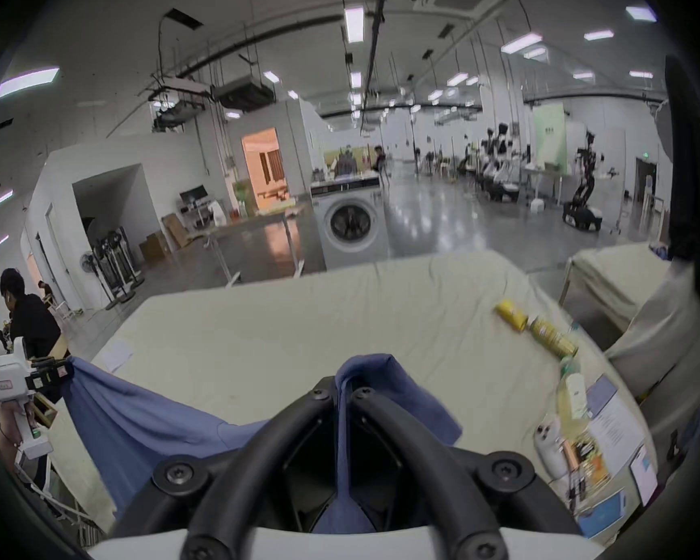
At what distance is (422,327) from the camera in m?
0.619

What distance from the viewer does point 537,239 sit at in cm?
222.6

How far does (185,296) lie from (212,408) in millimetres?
823

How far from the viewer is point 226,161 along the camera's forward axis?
17.755 feet

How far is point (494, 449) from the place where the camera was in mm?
297

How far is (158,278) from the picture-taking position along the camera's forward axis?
308.8cm

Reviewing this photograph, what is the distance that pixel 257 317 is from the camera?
78.6 cm

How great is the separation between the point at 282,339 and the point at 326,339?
0.140 meters

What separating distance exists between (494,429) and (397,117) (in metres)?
8.166

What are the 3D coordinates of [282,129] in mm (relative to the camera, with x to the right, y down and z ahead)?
(-1894, -4262, 5419)

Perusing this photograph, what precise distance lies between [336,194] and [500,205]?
3550 millimetres

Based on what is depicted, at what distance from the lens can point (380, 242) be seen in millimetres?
2005

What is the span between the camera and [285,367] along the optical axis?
0.567 meters

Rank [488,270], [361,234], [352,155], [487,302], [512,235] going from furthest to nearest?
[352,155], [512,235], [361,234], [488,270], [487,302]

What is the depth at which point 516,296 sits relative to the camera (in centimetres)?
65.1

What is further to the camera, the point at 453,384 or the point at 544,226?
the point at 544,226

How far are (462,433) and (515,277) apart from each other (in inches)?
25.56

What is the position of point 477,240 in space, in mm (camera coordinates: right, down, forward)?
(1522, -466, 2459)

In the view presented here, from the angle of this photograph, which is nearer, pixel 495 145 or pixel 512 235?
pixel 512 235

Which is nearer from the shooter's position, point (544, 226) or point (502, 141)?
point (544, 226)

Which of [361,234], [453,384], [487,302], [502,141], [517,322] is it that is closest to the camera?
[453,384]

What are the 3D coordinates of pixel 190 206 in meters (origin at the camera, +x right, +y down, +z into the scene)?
(-3.998, -1.847, 4.690)

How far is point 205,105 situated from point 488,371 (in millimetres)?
7573
